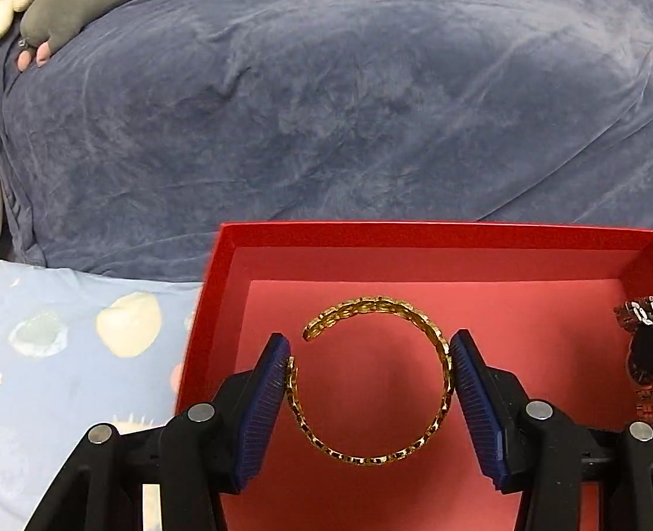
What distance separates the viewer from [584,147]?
18.16 inches

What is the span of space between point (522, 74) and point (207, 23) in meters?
0.513

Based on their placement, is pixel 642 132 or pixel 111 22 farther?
pixel 111 22

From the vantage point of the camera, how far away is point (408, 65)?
45.3 cm

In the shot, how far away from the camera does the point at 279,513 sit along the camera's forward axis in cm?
13.8

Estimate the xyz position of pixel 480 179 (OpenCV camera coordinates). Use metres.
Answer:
(0.246, -0.139, 0.535)

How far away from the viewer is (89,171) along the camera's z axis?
25.95 inches

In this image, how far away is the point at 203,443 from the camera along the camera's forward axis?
73mm

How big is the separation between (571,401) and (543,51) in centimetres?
50.5

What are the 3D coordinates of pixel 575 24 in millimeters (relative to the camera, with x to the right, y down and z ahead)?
(422, -424, 418)

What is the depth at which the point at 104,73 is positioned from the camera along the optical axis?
1.685ft

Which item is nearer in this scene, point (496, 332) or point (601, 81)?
point (496, 332)

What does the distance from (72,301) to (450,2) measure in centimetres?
62.5

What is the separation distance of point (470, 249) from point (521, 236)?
0.088ft

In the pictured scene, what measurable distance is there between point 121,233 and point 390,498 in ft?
2.705

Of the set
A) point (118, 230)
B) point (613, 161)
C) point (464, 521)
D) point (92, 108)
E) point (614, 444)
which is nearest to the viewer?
point (614, 444)

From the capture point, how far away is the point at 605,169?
1.551ft

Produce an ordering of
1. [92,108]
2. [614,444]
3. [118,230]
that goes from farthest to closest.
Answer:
[118,230], [92,108], [614,444]

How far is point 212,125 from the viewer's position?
56.8 centimetres

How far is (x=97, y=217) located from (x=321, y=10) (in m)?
0.665

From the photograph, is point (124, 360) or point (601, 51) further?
point (601, 51)

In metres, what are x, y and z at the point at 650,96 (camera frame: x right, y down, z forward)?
(0.542, -0.288, 0.380)

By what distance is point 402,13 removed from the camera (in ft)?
1.436
